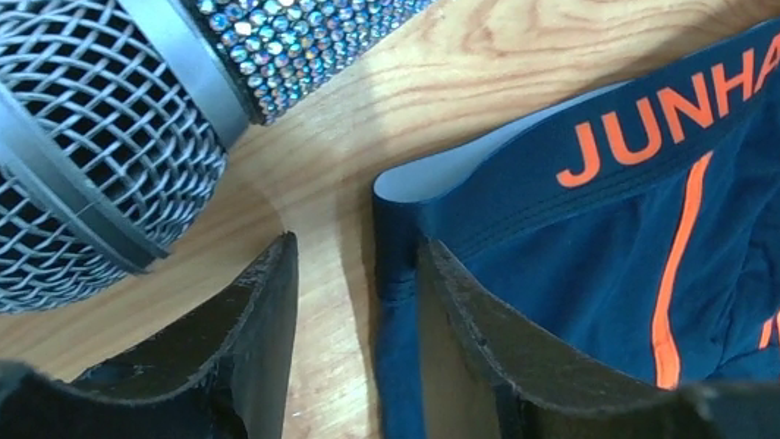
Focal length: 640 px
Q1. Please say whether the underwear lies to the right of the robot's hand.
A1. yes

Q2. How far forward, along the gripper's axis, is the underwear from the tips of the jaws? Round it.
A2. 3cm

